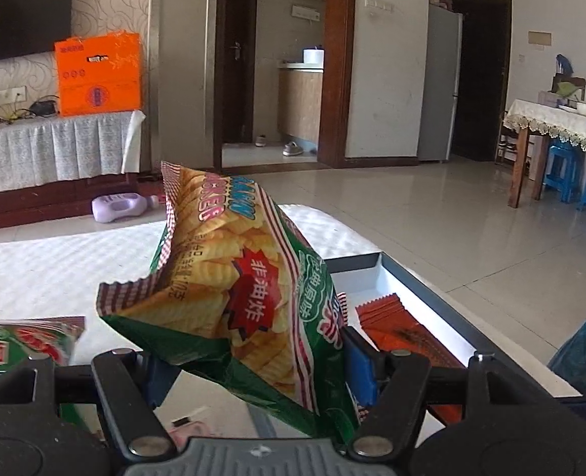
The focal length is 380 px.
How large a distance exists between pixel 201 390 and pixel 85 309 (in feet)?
0.49

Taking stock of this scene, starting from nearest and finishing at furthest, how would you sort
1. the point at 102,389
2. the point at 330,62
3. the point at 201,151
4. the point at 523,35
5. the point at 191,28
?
1. the point at 102,389
2. the point at 191,28
3. the point at 201,151
4. the point at 330,62
5. the point at 523,35

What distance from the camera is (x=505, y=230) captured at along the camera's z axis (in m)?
1.90

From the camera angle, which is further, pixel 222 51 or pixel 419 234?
pixel 222 51

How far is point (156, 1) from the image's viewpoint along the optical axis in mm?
1746

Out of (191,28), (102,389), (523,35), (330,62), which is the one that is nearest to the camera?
(102,389)

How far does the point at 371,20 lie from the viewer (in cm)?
240.9

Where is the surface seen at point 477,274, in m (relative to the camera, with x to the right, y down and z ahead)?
(0.764, 0.148, 1.414)

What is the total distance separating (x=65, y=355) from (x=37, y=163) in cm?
172.9

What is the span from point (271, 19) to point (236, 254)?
3.77 metres

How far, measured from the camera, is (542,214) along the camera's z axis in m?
2.21

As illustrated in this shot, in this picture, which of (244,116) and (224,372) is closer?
(224,372)

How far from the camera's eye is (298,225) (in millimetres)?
517

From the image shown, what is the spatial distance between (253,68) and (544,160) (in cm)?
273.6

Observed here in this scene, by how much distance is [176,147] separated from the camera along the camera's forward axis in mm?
2166

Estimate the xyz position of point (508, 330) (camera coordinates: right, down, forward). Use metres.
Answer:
(0.716, 0.300, 1.065)

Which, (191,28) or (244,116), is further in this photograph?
(244,116)

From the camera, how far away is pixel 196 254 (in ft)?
0.34

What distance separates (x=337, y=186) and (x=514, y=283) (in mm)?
1290

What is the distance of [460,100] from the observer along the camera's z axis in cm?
371.8

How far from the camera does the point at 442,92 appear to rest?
3.00 m

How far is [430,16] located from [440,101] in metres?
0.77

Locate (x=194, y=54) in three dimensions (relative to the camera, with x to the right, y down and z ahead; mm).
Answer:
(-564, -1093, 1990)
